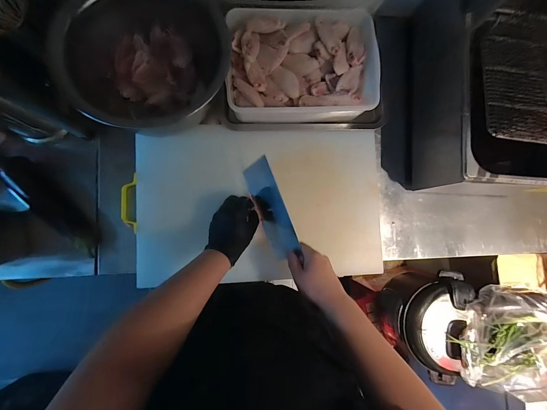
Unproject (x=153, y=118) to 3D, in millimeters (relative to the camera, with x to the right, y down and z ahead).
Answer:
(-257, -185, 572)

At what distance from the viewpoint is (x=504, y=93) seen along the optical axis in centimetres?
47.0

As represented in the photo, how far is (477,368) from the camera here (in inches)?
27.74

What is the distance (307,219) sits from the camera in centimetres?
62.2

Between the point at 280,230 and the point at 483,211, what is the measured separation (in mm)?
495

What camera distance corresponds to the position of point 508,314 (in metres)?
0.676

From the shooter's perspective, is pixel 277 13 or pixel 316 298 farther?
pixel 277 13

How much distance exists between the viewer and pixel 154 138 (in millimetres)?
568

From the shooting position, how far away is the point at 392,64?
668 millimetres

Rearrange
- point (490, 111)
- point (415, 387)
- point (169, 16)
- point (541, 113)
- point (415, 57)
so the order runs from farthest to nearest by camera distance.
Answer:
point (415, 57) → point (169, 16) → point (490, 111) → point (541, 113) → point (415, 387)

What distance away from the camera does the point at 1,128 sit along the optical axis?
1.712ft

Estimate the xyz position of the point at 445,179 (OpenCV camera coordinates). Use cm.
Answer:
(33.2, -4.9, 53.0)

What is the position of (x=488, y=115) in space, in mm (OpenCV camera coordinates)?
(385, -160, 494)

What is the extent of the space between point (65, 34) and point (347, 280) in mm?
1229

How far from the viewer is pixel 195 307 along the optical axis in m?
0.399

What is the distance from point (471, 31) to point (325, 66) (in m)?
0.263

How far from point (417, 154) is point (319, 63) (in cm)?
29.7

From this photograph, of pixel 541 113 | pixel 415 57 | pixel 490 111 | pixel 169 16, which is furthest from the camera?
pixel 415 57

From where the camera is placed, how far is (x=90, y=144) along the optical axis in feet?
1.884

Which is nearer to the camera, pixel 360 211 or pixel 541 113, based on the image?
pixel 541 113

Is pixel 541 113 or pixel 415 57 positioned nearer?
pixel 541 113

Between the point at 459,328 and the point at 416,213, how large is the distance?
0.388 meters

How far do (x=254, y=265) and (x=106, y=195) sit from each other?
0.351 m
